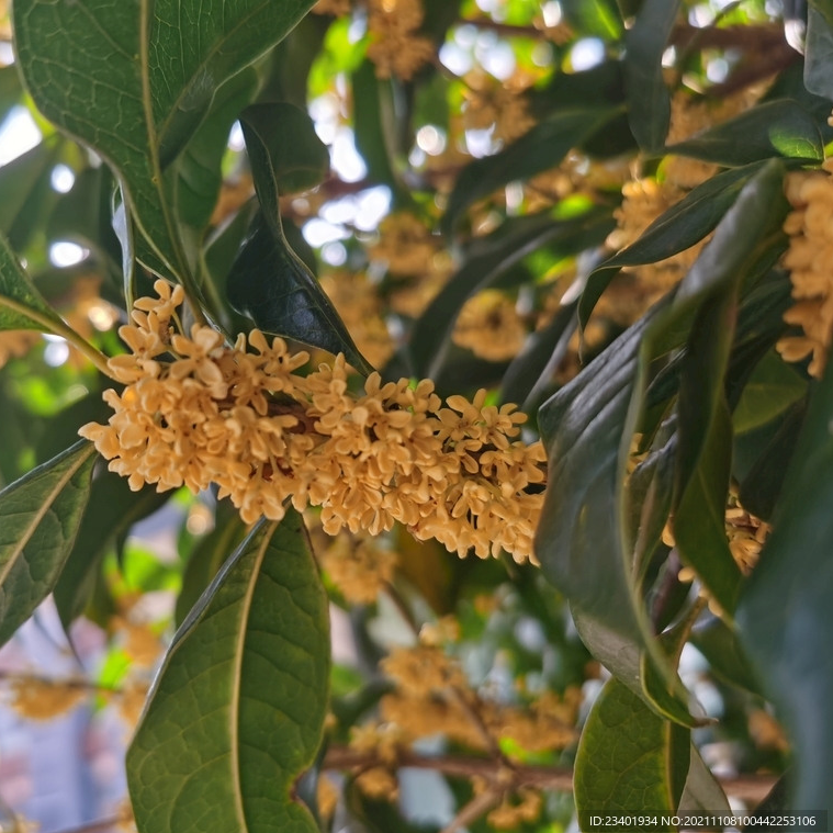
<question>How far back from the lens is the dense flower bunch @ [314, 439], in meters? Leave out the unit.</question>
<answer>0.187</answer>
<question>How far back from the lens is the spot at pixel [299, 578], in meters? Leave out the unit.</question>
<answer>0.238</answer>
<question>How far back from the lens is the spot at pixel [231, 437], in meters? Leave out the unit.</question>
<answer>0.179</answer>
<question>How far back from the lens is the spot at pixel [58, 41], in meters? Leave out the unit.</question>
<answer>0.189</answer>
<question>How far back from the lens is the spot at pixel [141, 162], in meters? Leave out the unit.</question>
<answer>0.202</answer>
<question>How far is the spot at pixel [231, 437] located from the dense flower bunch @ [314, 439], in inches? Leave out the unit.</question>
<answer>0.6</answer>
